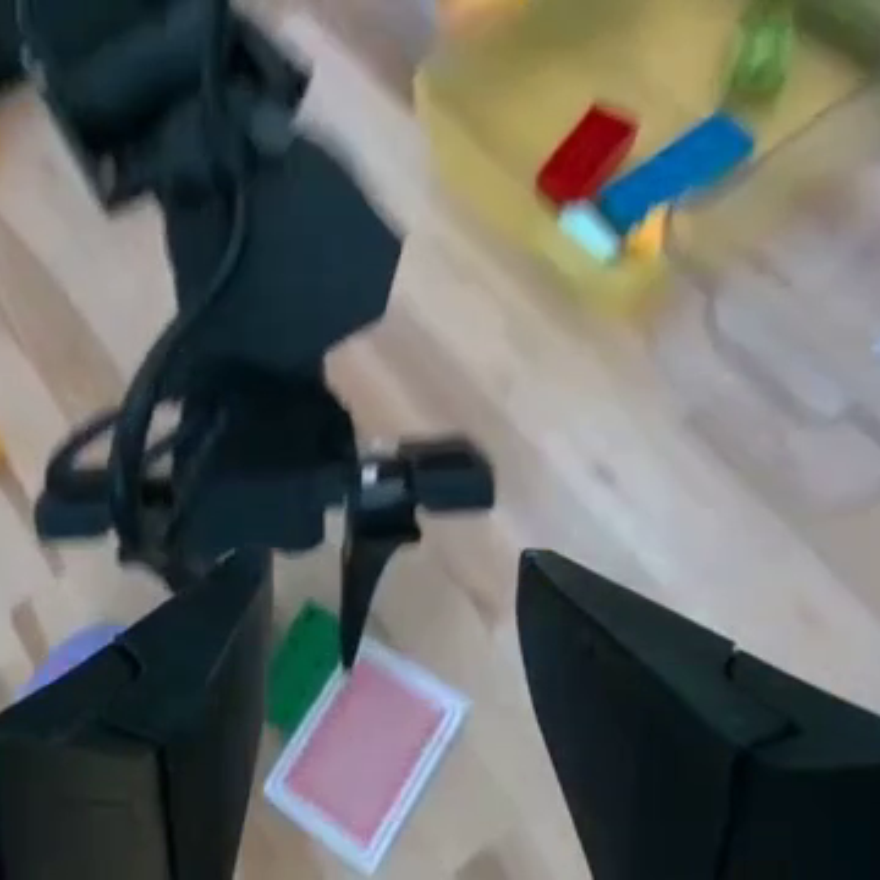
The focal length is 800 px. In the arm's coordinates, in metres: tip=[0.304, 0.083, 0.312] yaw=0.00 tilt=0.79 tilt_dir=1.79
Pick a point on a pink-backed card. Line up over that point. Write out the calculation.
Pink-backed card: at (380, 724)
Spot straight below the gripper: (479, 725)
Gap right in the image ≈ -0.048 m
Gap up in the image ≈ 0.000 m
Image right, in the arm's axes = (cos(yaw), sin(yaw)) = (cos(0.00), sin(0.00)) = (1.000, 0.000)
Image up, in the arm's axes = (-sin(yaw), cos(yaw)) = (0.000, 1.000)
Move = gap right × image right + gap up × image up = -0.048 × (1.000, 0.000) + 0.000 × (0.000, 1.000) = (-0.048, 0.000) m
New position = tip + move = (0.304, 0.083) + (-0.048, 0.000) = (0.256, 0.083) m
Length of the move = √((-0.048)² + 0.000²) = 0.048 m
Already lined up (within 0.02 m)? 0.048 ≥ 0.02, so no
